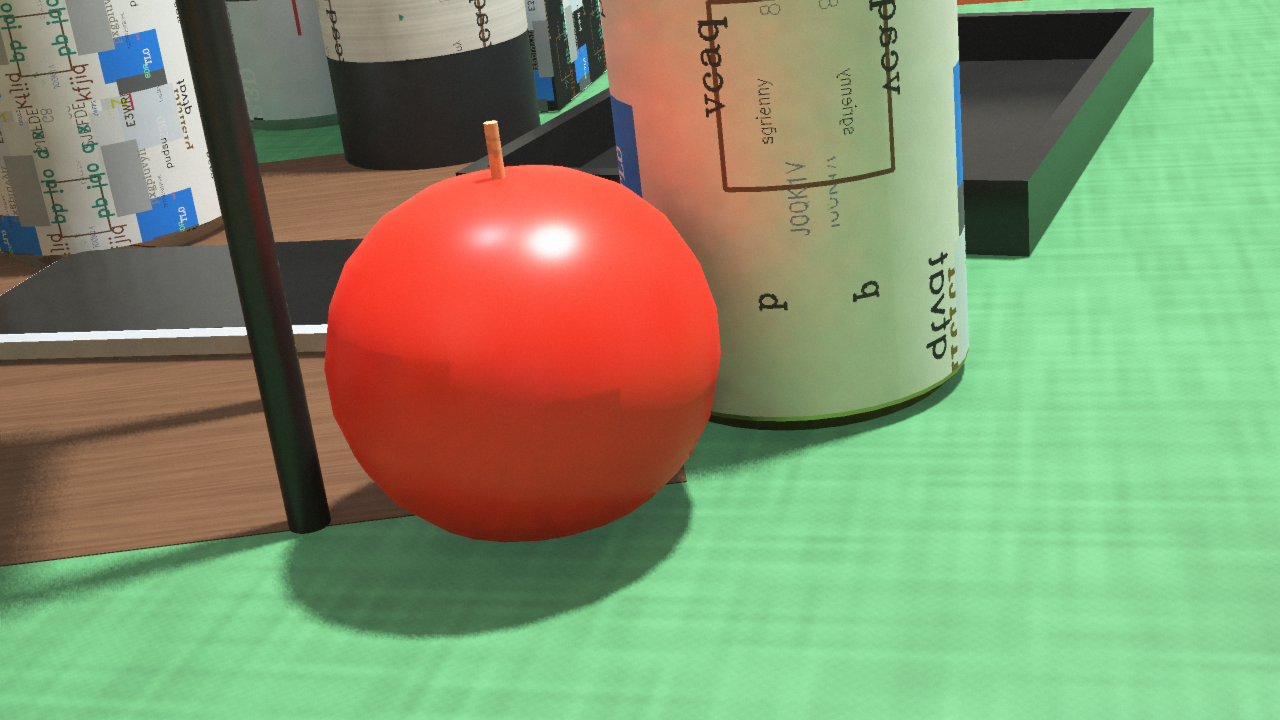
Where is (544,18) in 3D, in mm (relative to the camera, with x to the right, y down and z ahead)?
(-38, -135, 626)

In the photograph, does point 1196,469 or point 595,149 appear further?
point 595,149

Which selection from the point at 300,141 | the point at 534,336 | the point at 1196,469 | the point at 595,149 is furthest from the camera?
the point at 300,141

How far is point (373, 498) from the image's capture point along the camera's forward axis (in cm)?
32.5

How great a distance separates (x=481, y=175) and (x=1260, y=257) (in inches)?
8.51

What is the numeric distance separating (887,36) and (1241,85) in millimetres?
308

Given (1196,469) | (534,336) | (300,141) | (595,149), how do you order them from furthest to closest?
(300,141) > (595,149) > (1196,469) > (534,336)

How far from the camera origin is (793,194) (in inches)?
12.20

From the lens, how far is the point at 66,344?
1.380ft

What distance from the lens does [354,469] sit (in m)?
0.340

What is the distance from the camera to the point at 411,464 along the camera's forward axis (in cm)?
27.2

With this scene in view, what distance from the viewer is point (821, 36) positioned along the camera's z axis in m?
0.299

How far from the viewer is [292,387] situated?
0.996 ft

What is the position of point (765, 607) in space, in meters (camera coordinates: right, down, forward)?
(0.021, 0.042, 0.270)

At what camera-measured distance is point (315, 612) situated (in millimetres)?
285

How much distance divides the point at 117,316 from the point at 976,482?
0.244m

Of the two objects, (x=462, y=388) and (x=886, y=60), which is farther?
(x=886, y=60)

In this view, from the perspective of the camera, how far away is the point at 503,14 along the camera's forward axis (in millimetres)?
573

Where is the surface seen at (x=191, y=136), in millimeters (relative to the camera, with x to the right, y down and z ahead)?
(-144, -72, 508)

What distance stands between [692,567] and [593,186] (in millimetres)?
71

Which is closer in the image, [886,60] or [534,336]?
[534,336]

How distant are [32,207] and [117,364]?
0.106m

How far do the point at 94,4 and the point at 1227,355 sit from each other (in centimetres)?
33.8
